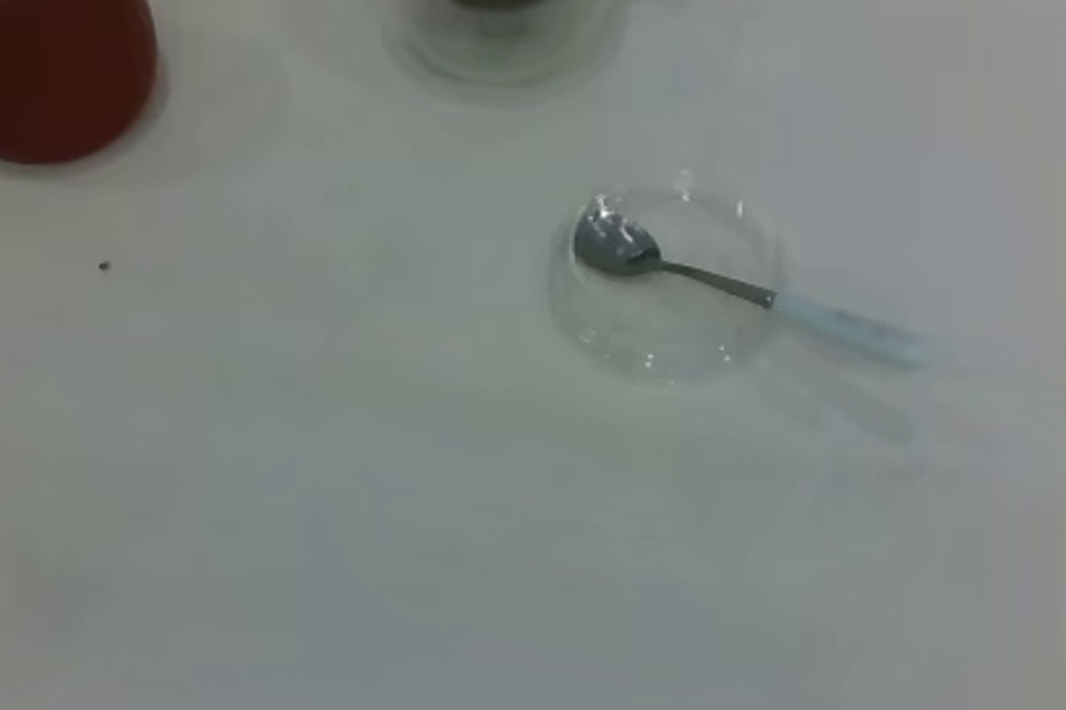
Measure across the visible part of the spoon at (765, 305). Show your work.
Real size ≈ 13.0 cm
Edges: (578, 227), (910, 367)
Apparent size = √((910 − 578)² + (367 − 227)²) = 360 px
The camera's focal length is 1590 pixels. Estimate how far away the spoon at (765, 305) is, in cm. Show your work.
Depth = focal length × real size ÷ apparent size = 1590 × 13.0 ÷ 360 = 57.4 cm
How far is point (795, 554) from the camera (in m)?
0.523
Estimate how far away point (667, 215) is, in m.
0.597
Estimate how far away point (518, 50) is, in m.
0.643
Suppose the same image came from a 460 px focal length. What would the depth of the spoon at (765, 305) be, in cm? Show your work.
Depth = focal length × real size ÷ apparent size = 460 × 13.0 ÷ 360 = 16.6 cm
